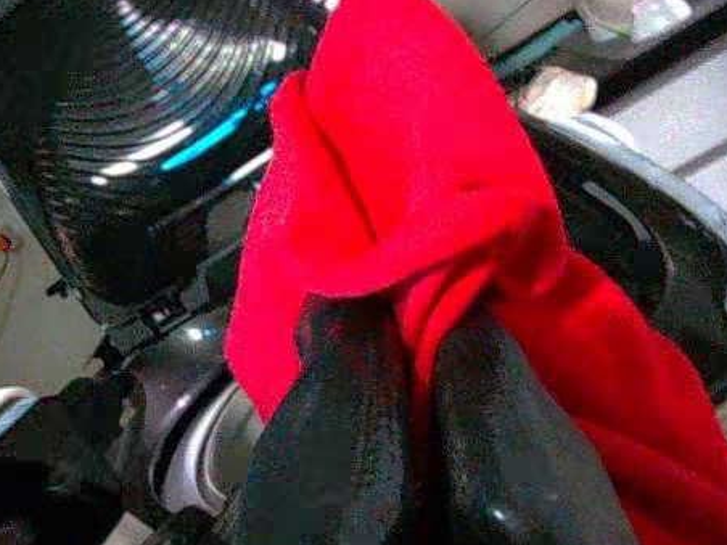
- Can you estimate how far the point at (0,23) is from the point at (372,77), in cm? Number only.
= 70.1
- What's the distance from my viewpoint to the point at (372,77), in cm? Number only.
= 9.9
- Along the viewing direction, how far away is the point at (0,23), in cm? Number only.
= 64.6
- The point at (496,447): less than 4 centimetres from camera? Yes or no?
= no
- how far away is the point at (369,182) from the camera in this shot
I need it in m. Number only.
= 0.099
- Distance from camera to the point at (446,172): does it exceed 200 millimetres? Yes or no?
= no
